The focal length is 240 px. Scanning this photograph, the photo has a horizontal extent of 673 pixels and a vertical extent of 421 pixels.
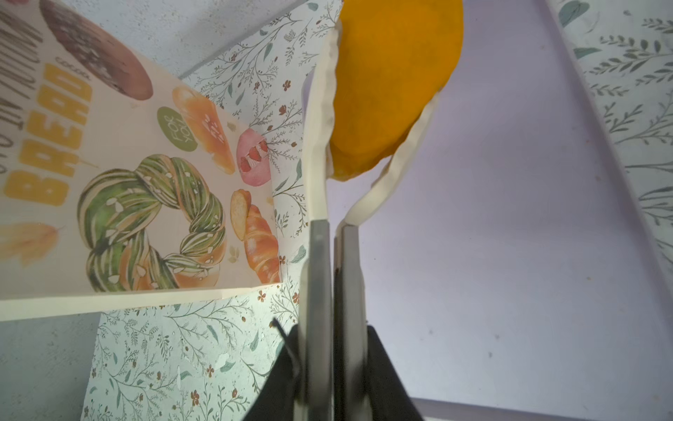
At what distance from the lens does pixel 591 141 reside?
187mm

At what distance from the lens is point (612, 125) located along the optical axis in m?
0.184

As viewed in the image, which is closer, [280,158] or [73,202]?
[73,202]

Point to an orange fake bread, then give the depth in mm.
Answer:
(393, 83), 109 mm

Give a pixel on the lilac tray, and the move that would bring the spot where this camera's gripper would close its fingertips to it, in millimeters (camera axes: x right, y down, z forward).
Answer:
(510,218), offset (152, -40, 107)

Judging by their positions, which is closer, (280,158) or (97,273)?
(97,273)

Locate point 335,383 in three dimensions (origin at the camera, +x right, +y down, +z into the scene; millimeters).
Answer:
(0, 47, 66)

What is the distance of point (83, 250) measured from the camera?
0.137m

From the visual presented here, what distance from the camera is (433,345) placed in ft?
0.690

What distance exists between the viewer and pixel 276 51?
0.403m

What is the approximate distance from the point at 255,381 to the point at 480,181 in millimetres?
336

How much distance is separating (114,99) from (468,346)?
32.8 centimetres

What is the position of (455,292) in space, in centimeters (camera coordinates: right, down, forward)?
(10.8, 7.3, 21.0)

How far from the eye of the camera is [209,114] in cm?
27.0

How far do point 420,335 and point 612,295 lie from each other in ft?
0.454

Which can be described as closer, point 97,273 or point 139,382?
point 97,273

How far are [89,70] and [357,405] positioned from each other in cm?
24.0

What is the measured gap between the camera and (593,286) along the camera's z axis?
0.171 meters

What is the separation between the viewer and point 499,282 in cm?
19.7
